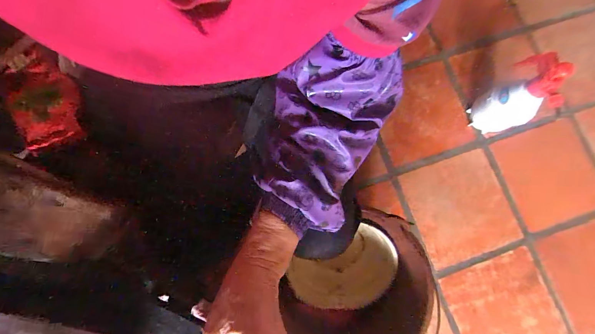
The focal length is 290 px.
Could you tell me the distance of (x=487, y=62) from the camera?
91.4 centimetres

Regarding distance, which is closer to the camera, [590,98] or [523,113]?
[523,113]

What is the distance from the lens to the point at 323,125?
0.30 m

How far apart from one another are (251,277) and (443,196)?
812 millimetres

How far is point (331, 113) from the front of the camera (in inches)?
11.84

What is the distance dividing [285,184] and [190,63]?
0.14 m

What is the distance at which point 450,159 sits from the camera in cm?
90.7

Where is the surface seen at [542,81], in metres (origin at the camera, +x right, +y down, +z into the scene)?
(0.539, -0.189, 0.641)

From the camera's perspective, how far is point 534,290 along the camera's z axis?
807mm

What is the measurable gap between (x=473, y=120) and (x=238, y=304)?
85.2 centimetres

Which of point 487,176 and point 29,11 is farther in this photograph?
point 487,176

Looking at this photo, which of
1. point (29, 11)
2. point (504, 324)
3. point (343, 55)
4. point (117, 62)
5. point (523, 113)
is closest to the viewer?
point (29, 11)

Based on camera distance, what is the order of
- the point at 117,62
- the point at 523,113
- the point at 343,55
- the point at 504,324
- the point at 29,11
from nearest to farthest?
the point at 29,11, the point at 117,62, the point at 343,55, the point at 523,113, the point at 504,324

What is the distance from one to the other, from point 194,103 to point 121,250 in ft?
0.67

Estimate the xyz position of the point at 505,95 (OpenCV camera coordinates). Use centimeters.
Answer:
(51.3, -17.7, 71.6)

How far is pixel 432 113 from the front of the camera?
91.0 centimetres

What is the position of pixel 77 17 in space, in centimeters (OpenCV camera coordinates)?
(-15.0, -10.2, 19.7)

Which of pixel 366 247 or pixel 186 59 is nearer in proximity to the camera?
pixel 186 59

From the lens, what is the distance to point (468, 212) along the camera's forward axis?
890 mm

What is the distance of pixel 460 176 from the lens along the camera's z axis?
35.45 inches

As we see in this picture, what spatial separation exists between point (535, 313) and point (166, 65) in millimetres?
1054

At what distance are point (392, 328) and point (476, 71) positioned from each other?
0.79m

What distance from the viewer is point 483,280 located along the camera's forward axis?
31.77 inches
